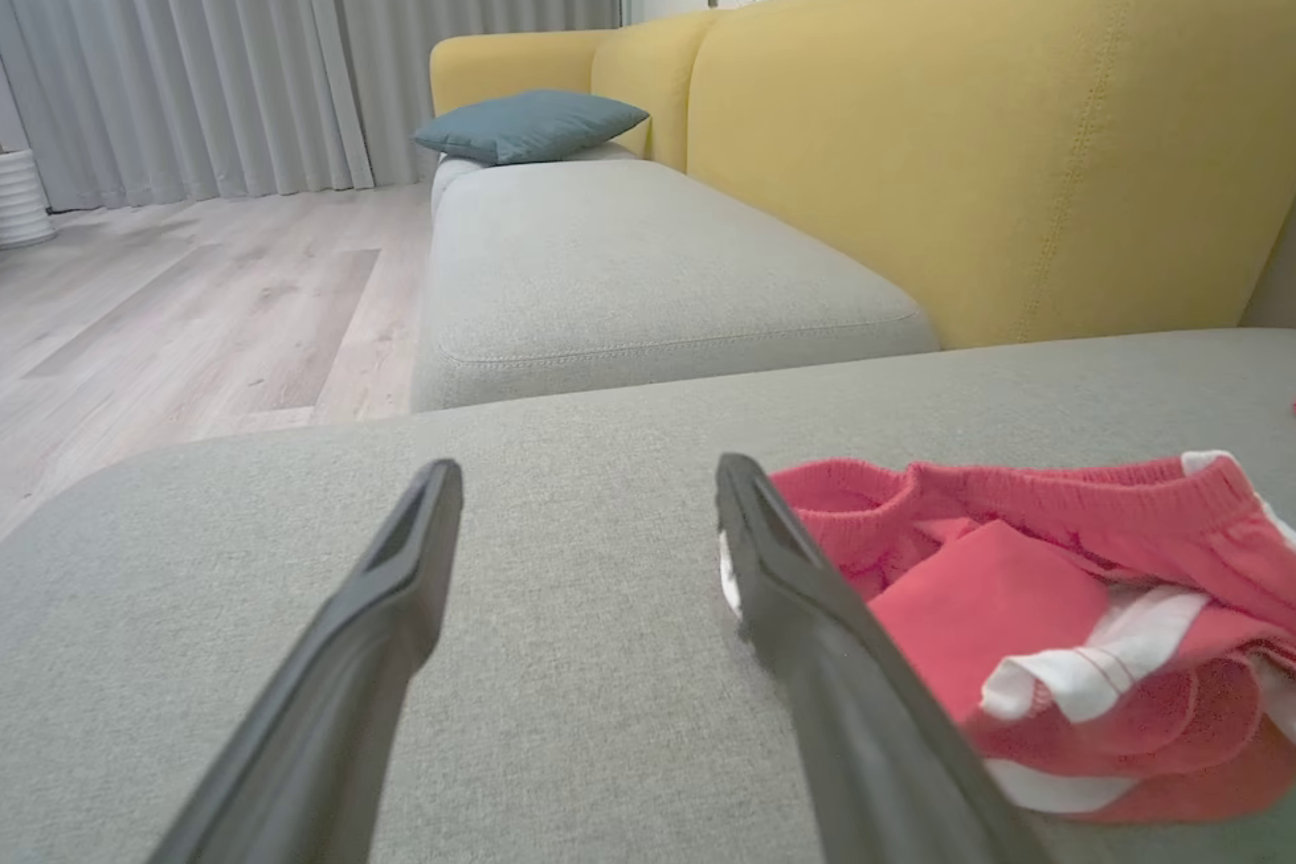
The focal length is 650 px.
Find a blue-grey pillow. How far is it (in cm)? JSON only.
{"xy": [535, 126], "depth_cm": 159.4}
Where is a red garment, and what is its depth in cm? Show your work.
Pixel: (1117, 615)
Edges: (1102, 469), (1102, 820)
Apparent size = 820 - 469 = 351 px
Physical size ≈ 10.7 cm
Distance = focal length * physical size / apparent size = 650 * 10.7 / 351 = 19.8 cm
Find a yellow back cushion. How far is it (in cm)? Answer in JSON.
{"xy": [1023, 123], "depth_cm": 59.9}
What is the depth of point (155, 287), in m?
2.02
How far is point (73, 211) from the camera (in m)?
3.27
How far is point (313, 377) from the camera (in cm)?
138.1
